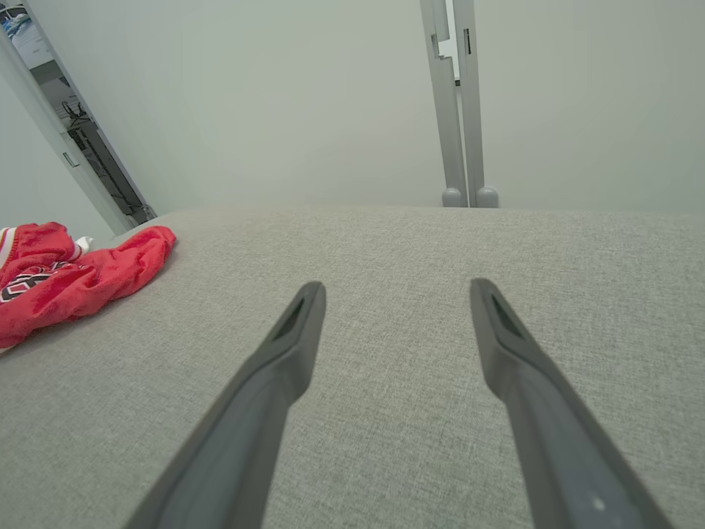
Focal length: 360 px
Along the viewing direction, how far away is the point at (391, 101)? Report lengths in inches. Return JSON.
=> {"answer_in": 26}
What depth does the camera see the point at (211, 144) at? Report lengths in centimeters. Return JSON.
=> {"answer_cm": 94}
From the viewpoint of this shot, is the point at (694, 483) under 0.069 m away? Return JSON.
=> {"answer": false}
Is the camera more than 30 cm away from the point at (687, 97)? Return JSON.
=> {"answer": true}
